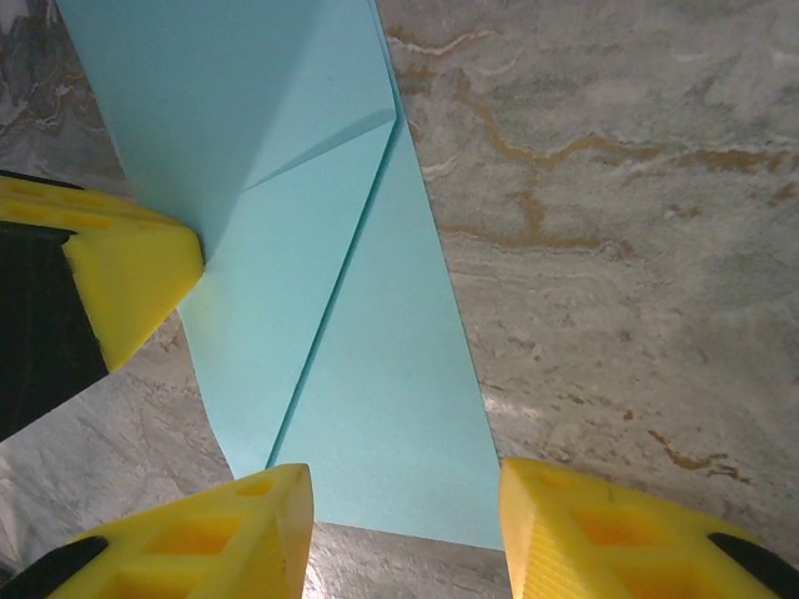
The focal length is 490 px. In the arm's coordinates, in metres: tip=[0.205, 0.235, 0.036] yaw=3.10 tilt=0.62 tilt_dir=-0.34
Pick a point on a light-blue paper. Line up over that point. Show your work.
Light-blue paper: pixel (254, 115)
Going straight down, the gripper lands at: (460, 433)
Offset right in the image ≈ -0.055 m
Offset up in the image ≈ 0.072 m
Image right, in the arm's axes = (cos(yaw), sin(yaw)) = (cos(3.10), sin(3.10)) = (-0.999, 0.042)
Image up, in the arm's axes = (-sin(yaw), cos(yaw)) = (-0.042, -0.999)
Move = offset right × image right + offset up × image up = -0.055 × (-0.999, 0.042) + 0.072 × (-0.042, -0.999) = (0.052, -0.074) m
Goal = tip + move = (0.205, 0.235) + (0.052, -0.074) = (0.257, 0.161) m
Distance to move = √(0.052² + (-0.074)²) = 0.090 m
Lined up to begin with (within 0.02 m)? 0.090 ≥ 0.02, so no
